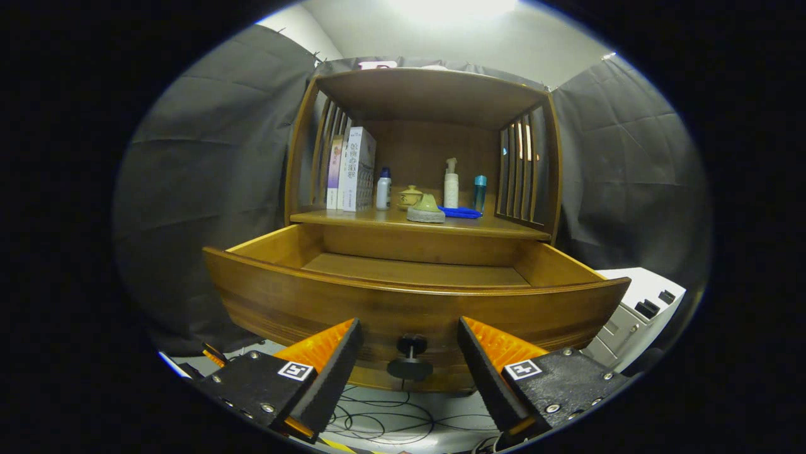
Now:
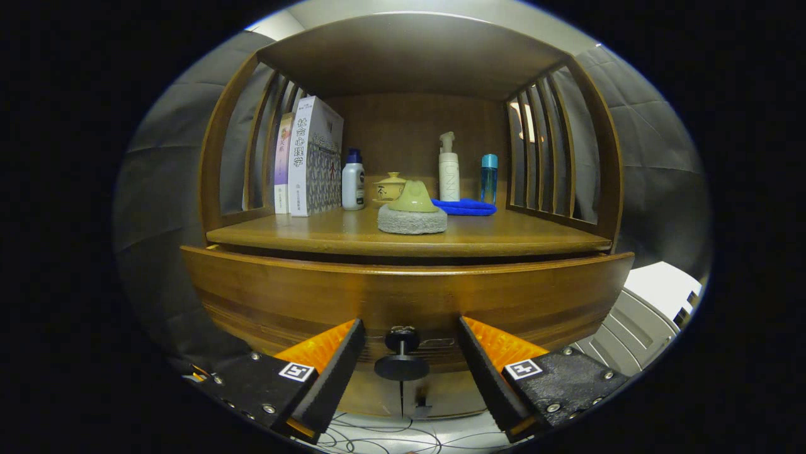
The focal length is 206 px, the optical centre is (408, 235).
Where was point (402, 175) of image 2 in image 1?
[417, 188]
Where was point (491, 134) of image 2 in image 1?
[486, 156]
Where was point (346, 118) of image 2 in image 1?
[377, 140]
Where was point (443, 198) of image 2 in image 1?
[446, 205]
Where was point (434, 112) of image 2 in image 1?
[444, 139]
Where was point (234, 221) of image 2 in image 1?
[304, 210]
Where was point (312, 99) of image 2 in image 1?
[360, 130]
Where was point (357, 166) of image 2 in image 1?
[388, 180]
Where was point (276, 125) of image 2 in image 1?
[329, 142]
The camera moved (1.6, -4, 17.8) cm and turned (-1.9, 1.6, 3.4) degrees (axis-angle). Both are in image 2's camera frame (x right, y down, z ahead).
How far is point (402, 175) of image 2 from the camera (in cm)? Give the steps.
Same point in image 1: (417, 188)
Lens distortion: too large to triangulate
Estimated depth ≈ 48.2 cm
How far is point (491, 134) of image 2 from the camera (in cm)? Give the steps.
Same point in image 1: (486, 156)
Lens distortion: too large to triangulate
Estimated depth ≈ 45.1 cm
